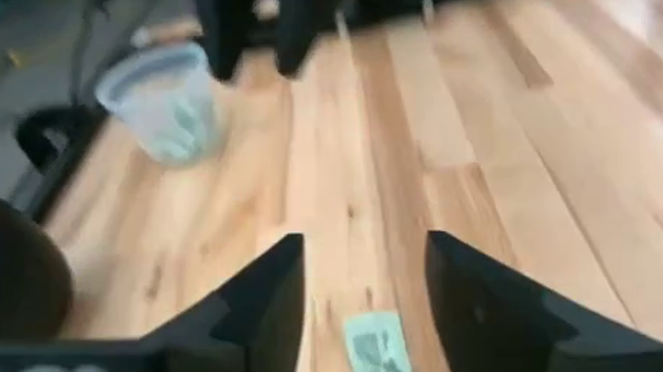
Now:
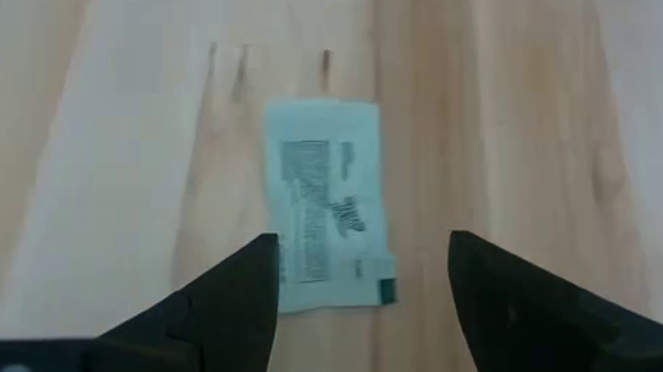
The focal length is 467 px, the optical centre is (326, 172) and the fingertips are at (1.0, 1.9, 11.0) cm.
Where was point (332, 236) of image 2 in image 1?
out of view
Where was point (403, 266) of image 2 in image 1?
out of view
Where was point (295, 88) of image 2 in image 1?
[356, 308]
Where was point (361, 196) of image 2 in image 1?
[396, 356]
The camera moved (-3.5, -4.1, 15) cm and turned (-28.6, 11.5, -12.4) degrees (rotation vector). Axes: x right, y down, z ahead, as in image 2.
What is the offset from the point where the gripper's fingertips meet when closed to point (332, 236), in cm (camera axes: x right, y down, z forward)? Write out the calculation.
Same point in image 1: out of view, so can't triangulate
Depth ≈ 13.0 cm
Right of the camera = (x - centre x) × depth / focal length = (332 - 326) × 13.0 / 467 = 0.2 cm
Down from the camera = (y - centre y) × depth / focal length = (236 - 172) × 13.0 / 467 = 1.8 cm
Offset = (right, down, depth) - fingertips = (0.2, 1.8, 13.0) - (1.0, 1.9, 11.0) = (-0.8, -0.1, 2.0) cm
If I closed now, would that point be between the fingertips? no
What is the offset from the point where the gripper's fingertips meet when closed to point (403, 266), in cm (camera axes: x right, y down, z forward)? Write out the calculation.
Same point in image 1: out of view, so can't triangulate
Depth ≈ 12.7 cm
Right of the camera = (x - centre x) × depth / focal length = (403 - 326) × 12.7 / 467 = 2.1 cm
Down from the camera = (y - centre y) × depth / focal length = (266 - 172) × 12.7 / 467 = 2.6 cm
Offset = (right, down, depth) - fingertips = (2.1, 2.6, 12.7) - (1.0, 1.9, 11.0) = (1.1, 0.7, 1.7) cm
If I closed now, would that point be between the fingertips? maybe
